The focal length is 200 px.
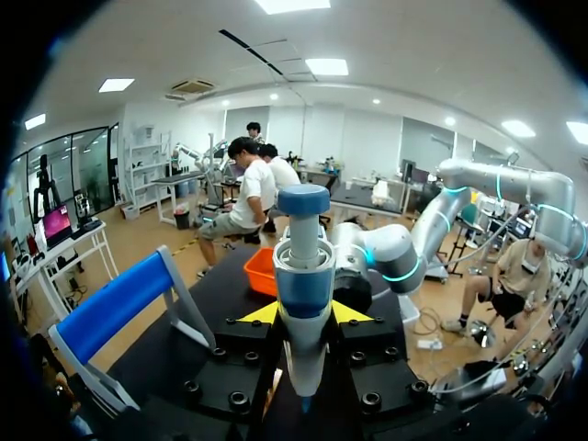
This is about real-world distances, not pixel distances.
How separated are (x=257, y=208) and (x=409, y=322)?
1.40m

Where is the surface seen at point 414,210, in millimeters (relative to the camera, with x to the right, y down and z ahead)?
(2824, -487, 4382)

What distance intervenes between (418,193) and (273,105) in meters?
4.54

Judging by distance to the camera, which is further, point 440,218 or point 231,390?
point 440,218

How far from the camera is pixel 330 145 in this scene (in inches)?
184.08

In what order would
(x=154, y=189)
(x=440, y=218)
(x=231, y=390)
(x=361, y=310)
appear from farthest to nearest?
(x=154, y=189) → (x=440, y=218) → (x=361, y=310) → (x=231, y=390)

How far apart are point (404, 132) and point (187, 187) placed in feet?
19.05

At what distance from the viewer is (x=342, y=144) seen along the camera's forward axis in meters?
4.62

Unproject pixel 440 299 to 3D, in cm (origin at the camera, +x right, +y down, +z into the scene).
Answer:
(146.4, 73.9, 161.9)

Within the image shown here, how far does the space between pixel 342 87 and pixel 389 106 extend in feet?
4.43

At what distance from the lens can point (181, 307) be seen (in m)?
0.48

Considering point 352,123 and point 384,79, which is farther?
point 352,123

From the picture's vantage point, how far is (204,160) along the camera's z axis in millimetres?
2460

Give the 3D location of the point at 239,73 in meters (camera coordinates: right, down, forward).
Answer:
(-1.118, -2.733, 2.438)

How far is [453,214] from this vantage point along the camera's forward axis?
1.575 feet

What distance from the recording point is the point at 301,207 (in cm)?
6.7

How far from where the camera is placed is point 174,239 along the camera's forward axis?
2319mm

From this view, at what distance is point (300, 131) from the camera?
4.80 m

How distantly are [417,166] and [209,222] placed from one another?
5.06 m

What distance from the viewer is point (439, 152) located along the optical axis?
407.0 centimetres

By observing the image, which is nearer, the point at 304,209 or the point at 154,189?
the point at 304,209

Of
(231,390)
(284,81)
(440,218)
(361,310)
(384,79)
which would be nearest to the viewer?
(231,390)

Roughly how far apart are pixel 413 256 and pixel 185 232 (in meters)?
2.94
